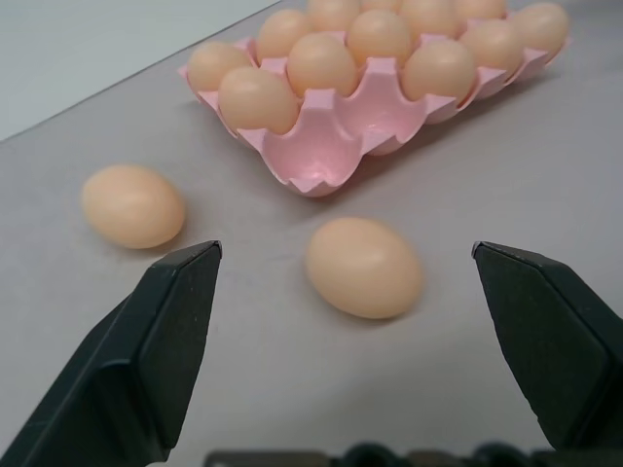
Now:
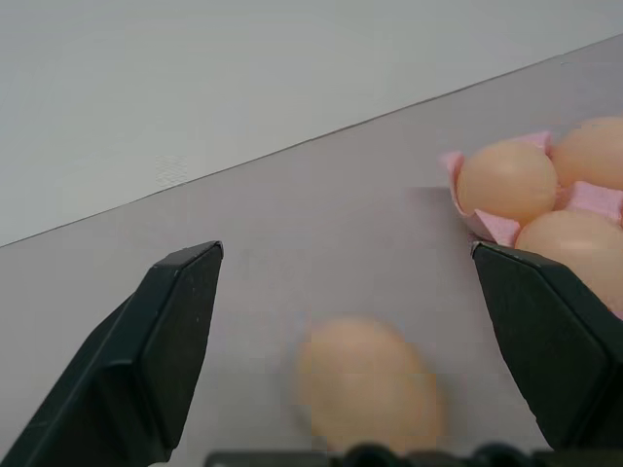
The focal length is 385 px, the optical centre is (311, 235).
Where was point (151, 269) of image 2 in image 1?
on the gripper
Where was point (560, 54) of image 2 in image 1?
out of view
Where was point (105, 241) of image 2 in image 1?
out of view
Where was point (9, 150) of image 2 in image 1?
out of view
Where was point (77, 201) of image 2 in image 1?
out of view
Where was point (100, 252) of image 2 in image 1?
out of view
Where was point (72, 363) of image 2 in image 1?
on the gripper
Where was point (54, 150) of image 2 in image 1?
out of view
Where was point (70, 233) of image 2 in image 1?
out of view
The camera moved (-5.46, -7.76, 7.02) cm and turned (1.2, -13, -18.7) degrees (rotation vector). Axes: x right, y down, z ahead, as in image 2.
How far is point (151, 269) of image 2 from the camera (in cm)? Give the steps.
Match in image 1: it moves with the camera, so can't triangulate
Estimated depth ~ 7.6 cm
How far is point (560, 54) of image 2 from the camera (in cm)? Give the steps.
Match in image 1: out of view, so can't triangulate
Estimated depth ~ 30.2 cm
